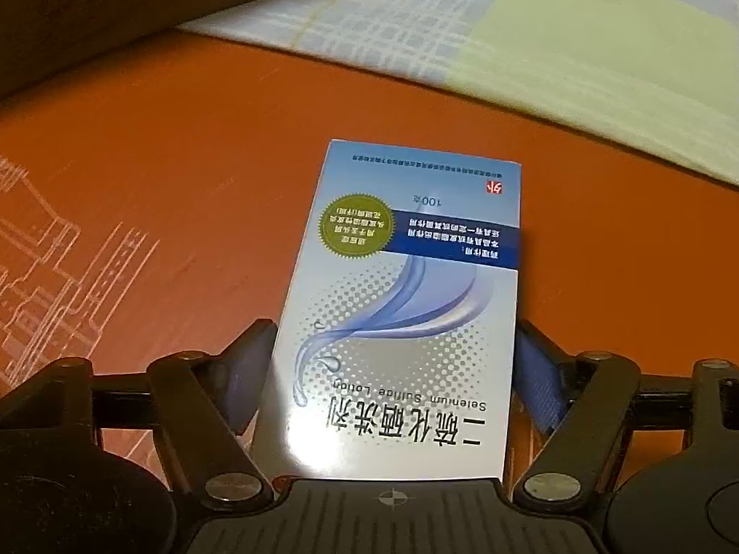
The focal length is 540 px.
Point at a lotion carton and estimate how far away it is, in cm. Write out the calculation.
Pixel: (408, 301)
Opposite edges: (285, 304), (514, 331)
Span in the image = sqrt((514 - 285)^2 + (331 - 304)^2) = 231 px
Real span: about 5.6 cm
Distance = focal length * real span / span in the image = 540 * 5.6 / 231 = 13.1 cm
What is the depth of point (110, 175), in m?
0.218
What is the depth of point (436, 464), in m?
0.109
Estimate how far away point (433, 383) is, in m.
0.119
